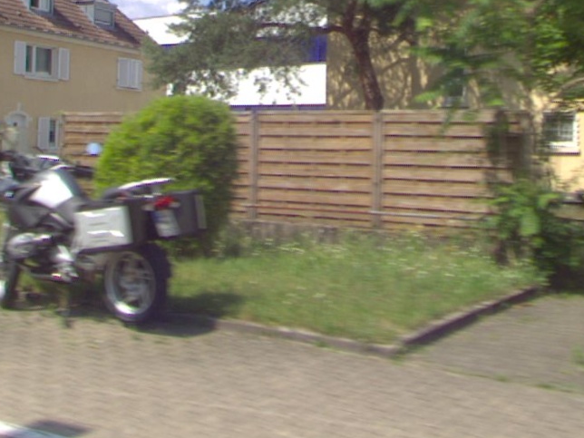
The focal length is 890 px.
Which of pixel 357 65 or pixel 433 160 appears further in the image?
pixel 357 65

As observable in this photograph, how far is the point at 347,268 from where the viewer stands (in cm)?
907

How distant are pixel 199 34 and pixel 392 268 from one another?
15930 millimetres

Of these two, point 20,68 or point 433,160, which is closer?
point 433,160

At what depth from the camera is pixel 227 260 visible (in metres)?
9.38

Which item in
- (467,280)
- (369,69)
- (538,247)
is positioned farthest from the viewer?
(369,69)

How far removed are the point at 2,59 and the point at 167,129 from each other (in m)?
28.2

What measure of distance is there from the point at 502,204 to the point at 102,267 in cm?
442

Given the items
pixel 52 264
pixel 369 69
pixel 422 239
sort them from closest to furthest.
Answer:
pixel 52 264 → pixel 422 239 → pixel 369 69

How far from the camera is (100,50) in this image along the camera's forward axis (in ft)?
132

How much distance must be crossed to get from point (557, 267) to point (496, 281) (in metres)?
1.73

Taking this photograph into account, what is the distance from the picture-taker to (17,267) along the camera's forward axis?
7370 mm

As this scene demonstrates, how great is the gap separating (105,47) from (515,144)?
108 feet

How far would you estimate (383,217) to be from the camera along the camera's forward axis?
11.1 m

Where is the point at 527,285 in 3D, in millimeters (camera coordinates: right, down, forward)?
(2280, 602, 8940)

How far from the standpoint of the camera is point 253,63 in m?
21.6

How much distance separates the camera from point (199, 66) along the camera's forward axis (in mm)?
24313

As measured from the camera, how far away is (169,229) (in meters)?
6.75

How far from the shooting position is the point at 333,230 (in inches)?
441

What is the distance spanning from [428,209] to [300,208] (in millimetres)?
1672

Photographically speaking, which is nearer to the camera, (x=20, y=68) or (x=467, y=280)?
(x=467, y=280)

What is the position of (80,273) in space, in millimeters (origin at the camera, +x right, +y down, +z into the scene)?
(-1631, 396, 6848)

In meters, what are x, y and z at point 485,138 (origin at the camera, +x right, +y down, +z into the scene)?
(2.23, -0.91, 10.39)
